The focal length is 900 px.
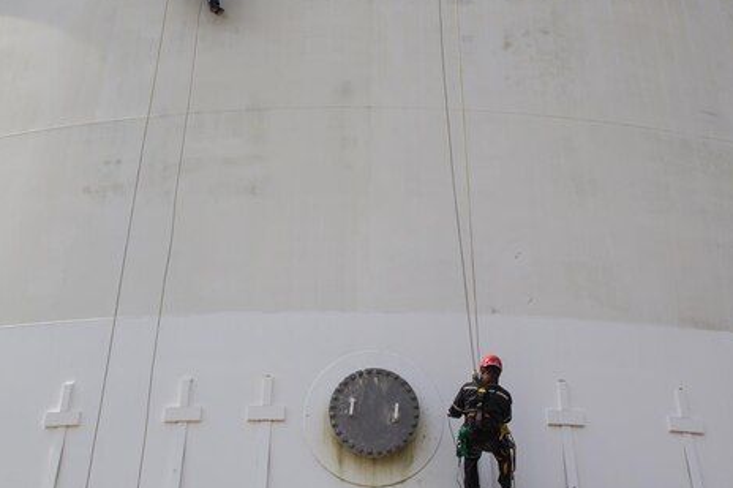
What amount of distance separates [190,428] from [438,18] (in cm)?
451

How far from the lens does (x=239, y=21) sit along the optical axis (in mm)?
8765

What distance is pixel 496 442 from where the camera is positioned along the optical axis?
609 cm

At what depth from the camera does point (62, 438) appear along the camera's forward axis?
22.5 ft

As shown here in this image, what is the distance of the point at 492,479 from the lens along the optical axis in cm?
645

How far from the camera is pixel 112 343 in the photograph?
23.6 feet

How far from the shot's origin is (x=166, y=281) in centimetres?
741

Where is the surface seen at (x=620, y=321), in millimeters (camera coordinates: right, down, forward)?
(2031, 619, 7248)

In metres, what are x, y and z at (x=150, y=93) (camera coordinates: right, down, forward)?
(-2.02, -1.41, 8.40)

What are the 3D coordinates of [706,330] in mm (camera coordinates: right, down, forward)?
(2762, 704, 7346)

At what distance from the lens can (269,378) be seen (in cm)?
688

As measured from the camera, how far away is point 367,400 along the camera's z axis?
6674mm

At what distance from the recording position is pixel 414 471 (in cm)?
654
